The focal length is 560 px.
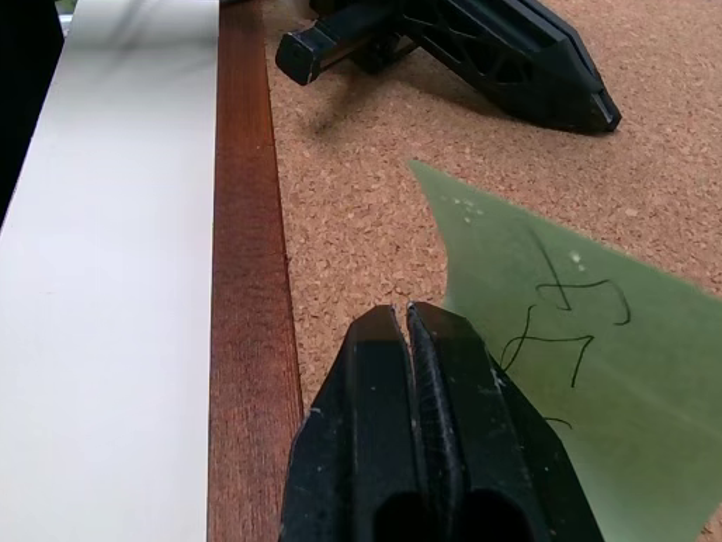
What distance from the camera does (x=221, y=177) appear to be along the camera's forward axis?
0.512 ft

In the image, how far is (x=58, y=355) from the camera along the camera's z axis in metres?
0.120

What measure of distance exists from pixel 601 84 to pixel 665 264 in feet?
0.218

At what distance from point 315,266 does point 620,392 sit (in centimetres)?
7.6

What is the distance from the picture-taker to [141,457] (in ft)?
0.343

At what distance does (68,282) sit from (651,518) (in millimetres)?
132

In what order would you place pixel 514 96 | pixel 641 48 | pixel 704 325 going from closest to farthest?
pixel 704 325, pixel 514 96, pixel 641 48

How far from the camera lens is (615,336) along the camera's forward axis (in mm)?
72

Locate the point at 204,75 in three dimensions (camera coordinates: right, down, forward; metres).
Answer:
(-0.060, -0.075, 0.210)

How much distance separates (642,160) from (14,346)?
0.181m

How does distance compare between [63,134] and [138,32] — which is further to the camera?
[138,32]

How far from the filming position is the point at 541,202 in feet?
0.511

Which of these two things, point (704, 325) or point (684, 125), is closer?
point (704, 325)

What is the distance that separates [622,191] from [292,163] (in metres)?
0.096

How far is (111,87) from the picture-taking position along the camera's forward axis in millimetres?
203

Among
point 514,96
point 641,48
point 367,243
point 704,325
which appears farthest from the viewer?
point 641,48

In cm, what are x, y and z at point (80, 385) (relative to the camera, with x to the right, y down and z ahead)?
(-5.9, 2.4, 11.5)

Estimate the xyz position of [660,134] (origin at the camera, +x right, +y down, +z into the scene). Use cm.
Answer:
(9.9, -4.5, 18.4)

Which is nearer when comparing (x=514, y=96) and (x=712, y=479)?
(x=712, y=479)

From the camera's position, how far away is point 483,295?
0.085m

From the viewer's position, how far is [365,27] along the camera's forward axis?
0.542ft

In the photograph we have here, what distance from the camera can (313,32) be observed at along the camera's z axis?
0.498ft

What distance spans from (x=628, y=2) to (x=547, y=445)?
0.271 m
